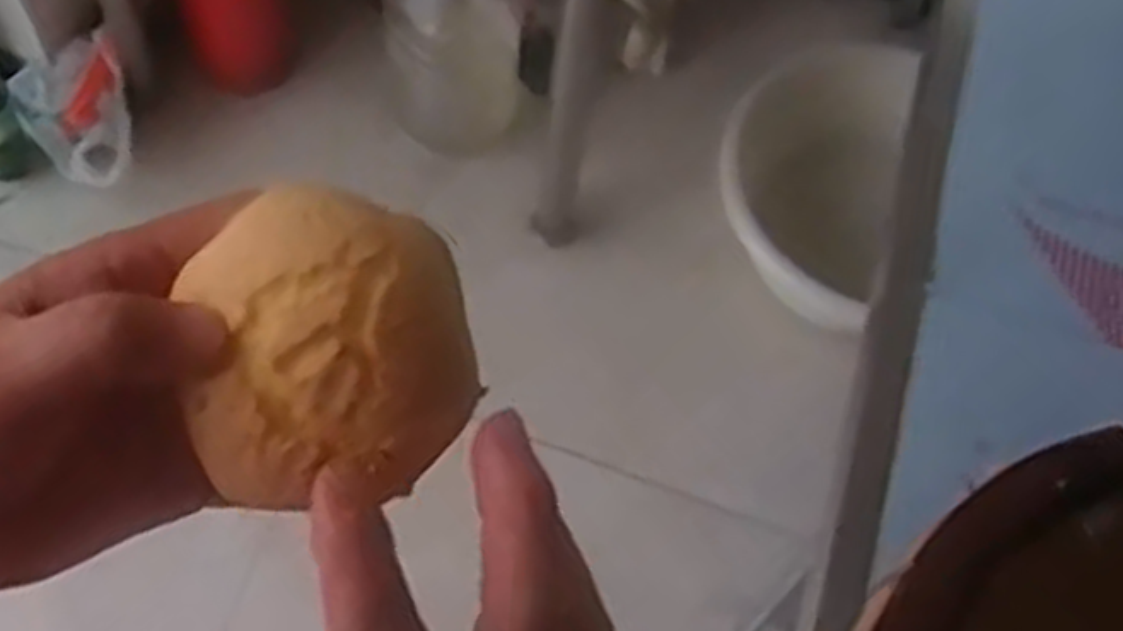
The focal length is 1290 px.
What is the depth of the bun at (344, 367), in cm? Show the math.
Opposite edges: (304, 184), (304, 509)
Physical size ≈ 7.6 cm
Apparent size = 509 − 184 = 325 px
Depth = focal length × physical size / apparent size = 1290 × 7.6 / 325 = 30.2 cm
